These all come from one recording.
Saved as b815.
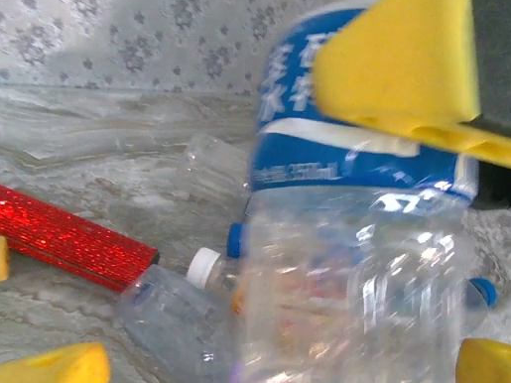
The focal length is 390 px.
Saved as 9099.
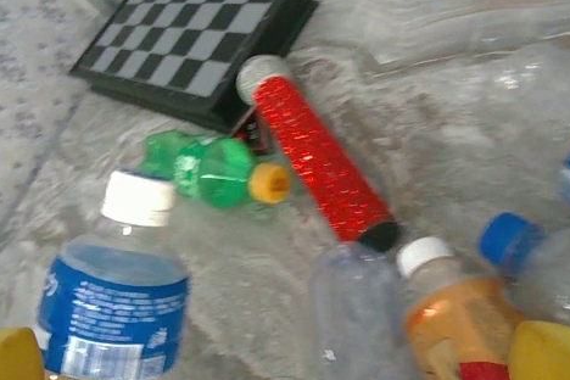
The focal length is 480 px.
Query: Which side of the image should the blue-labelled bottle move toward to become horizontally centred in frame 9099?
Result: right
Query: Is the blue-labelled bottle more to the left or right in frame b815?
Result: right
